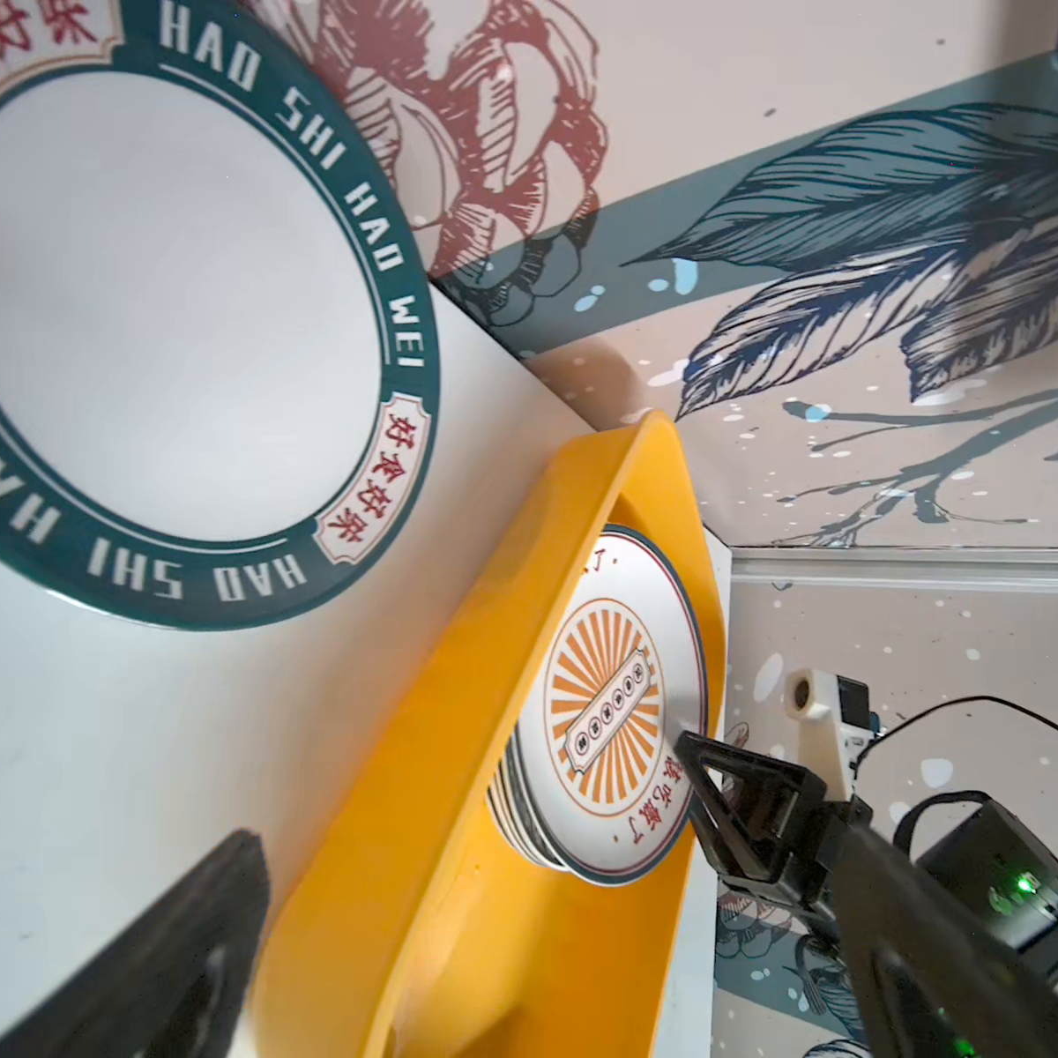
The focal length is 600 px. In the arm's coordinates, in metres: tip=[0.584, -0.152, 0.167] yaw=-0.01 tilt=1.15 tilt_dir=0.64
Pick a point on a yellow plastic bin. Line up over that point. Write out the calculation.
Yellow plastic bin: at (436, 949)
Spot straight below the gripper: (81, 749)
Gap right in the picture ≈ 0.152 m
Gap up in the picture ≈ -0.116 m
Picture right, in the arm's axes = (cos(yaw), sin(yaw)) = (cos(-0.01), sin(-0.01)) = (1.000, -0.010)
Picture up, in the arm's axes = (-sin(yaw), cos(yaw)) = (0.010, 1.000)
Move = gap right * picture right + gap up * picture up = 0.152 * (1.000, -0.010) + (-0.116) * (0.010, 1.000) = (0.151, -0.118) m
New position = tip + move = (0.584, -0.152) + (0.151, -0.118) = (0.735, -0.270) m
Length of the move = sqrt(0.151^2 + (-0.118)^2) = 0.192 m
Lined up to begin with (within 0.02 m)? 0.192 >= 0.02, so no
